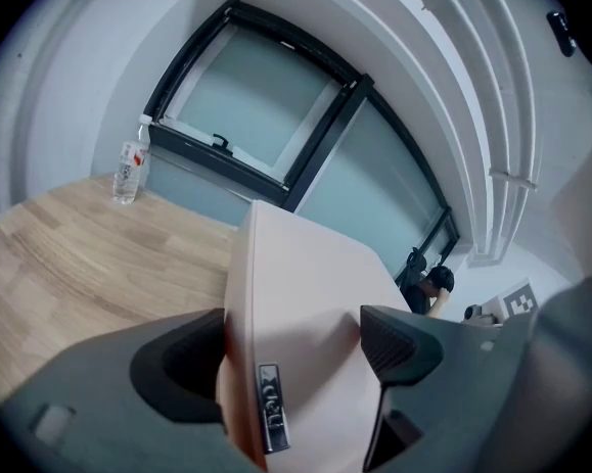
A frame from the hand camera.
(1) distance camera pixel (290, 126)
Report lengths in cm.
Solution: 76.4 cm
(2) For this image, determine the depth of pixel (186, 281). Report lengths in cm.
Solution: 24.5 cm
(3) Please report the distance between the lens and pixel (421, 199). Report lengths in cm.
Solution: 126.3 cm
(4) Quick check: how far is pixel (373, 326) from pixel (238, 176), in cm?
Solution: 85.9 cm
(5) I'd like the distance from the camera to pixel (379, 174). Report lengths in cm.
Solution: 102.9 cm
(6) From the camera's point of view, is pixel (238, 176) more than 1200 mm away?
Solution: No
